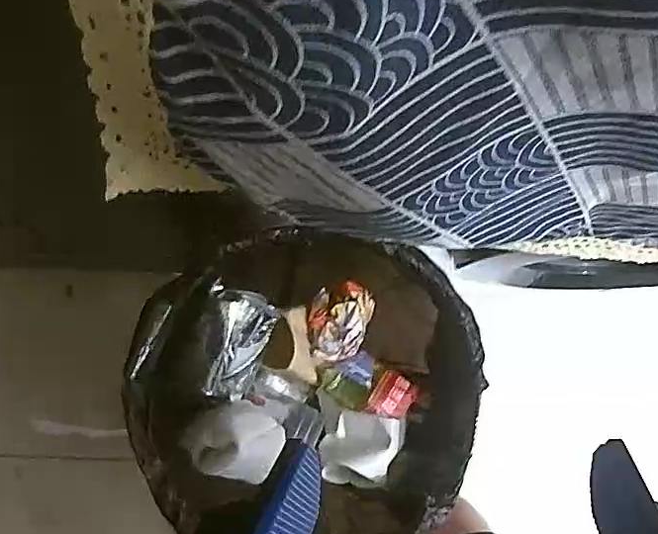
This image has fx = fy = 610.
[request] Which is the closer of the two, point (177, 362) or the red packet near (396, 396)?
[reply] Point (177, 362)
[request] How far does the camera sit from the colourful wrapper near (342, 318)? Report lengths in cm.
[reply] 46.9 cm
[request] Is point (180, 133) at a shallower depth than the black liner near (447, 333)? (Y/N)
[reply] Y
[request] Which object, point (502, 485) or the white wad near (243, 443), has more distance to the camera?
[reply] Point (502, 485)
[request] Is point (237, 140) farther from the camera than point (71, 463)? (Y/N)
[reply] N
